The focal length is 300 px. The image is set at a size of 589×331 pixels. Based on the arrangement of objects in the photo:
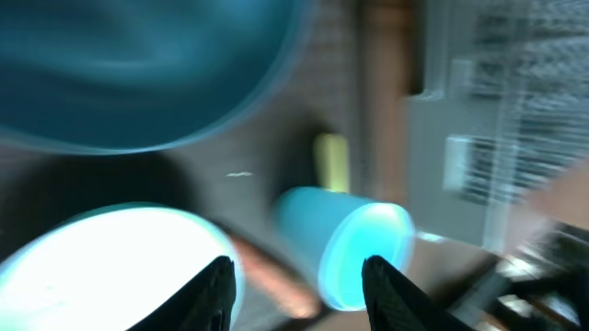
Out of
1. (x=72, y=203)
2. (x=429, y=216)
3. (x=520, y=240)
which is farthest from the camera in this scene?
(x=520, y=240)

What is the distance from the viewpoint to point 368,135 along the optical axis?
0.981 ft

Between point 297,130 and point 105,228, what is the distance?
0.494 feet

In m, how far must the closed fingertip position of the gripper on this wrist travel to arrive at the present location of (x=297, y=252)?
0.130

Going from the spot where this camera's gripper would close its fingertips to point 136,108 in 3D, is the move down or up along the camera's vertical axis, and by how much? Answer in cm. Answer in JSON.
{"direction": "up", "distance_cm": 6.5}

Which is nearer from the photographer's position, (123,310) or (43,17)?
(43,17)

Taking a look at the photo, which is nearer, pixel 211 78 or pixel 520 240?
pixel 211 78

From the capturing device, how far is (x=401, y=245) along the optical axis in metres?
0.221

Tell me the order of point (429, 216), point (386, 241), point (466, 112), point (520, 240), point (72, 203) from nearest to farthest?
point (72, 203) → point (386, 241) → point (466, 112) → point (429, 216) → point (520, 240)

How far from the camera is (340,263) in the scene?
233mm

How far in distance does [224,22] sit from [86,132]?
0.106m

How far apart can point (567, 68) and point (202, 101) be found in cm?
48.4

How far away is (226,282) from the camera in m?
0.086

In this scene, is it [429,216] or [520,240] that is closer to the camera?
[429,216]

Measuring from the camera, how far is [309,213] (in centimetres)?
21.3

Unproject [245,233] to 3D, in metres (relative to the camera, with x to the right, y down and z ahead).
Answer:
(-0.042, 0.054, 0.241)

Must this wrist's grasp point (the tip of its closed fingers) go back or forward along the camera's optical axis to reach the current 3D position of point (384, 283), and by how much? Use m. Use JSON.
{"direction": "back", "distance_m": 0.020}

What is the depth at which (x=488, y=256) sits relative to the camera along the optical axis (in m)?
0.526

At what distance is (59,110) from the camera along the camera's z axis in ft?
0.466

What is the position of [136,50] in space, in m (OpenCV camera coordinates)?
(-0.093, -0.067, 0.172)

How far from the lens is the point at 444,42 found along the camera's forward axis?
0.266 meters

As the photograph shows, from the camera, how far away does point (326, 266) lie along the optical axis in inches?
7.11

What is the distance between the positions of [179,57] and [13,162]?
0.104 metres

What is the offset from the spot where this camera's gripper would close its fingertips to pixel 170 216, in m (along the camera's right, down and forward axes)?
(-0.067, -0.006, 0.065)

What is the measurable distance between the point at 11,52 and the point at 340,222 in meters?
0.192

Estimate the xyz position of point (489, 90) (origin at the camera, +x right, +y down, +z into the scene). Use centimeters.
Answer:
(16.1, -6.3, 24.8)

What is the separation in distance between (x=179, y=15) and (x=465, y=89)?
0.778 feet
